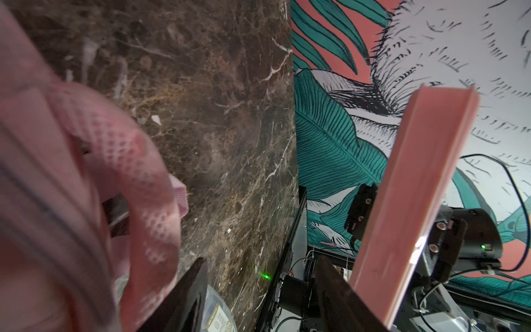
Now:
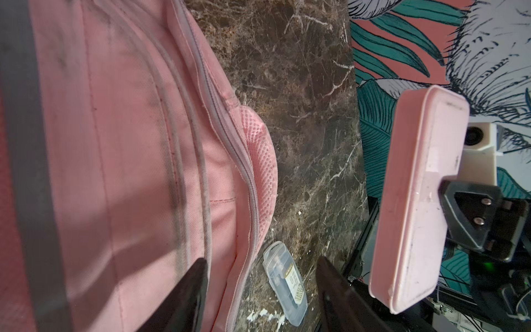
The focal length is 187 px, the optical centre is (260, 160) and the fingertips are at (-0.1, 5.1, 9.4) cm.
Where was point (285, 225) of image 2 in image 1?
[209, 254]
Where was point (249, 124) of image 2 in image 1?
[95, 134]
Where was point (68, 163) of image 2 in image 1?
out of view
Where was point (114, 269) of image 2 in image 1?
out of view
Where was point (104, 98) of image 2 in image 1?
out of view
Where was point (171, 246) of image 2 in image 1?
out of view
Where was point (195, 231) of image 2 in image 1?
out of view
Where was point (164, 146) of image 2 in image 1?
out of view
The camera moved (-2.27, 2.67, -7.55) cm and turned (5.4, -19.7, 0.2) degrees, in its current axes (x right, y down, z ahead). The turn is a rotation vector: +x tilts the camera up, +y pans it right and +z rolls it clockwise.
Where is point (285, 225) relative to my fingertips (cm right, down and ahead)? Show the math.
Same point in image 1: (209, 254)
Lens distortion: small
Without the rotation = (209, 254) rotated by (-5.4, 19.7, -0.2) degrees = (274, 274)
Parallax in y = 274 - 225 = 49 px
Pixels from centre = 274 - 160 = 114 px
Depth = (focal length × move down - pixels from centre × move ahead) / parallax = (187 × 2.67 - 114 × (-7.55)) / 49 = (499.29 - (-860.7)) / 49 = 1359.99 / 49 = 27.8 cm
Right of the camera ≈ 3.8 cm
Down from the camera ≈ 9.2 cm
From the fingertips = (right, down, depth) - fingertips = (3.8, 9.2, 27.8) - (-0.1, 5.1, 9.4) = (3.9, 4.1, 18.4) cm
Would closing now pinch that exact spot? no
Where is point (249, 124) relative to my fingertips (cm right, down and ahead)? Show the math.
Same point in image 1: (95, 134)
Lens distortion: small
Without the rotation = (95, 134) rotated by (-5.4, 19.7, -0.2) degrees = (186, 156)
Parallax in x = 186 - 249 = -63 px
Pixels from centre = 186 - 260 = -74 px
Depth = (focal length × move right - pixels from centre × move ahead) / parallax = (187 × (-2.27) - (-74) × (-7.55)) / (-63) = (-424.49 - 558.7) / (-63) = -983.19 / (-63) = 15.6 cm
Right of the camera ≈ -0.9 cm
Down from the camera ≈ -2.8 cm
From the fingertips = (right, down, depth) - fingertips = (-0.9, -2.8, 15.6) - (-0.1, 5.1, 9.4) = (-0.8, -7.9, 6.2) cm
Would closing now pinch that exact spot? no
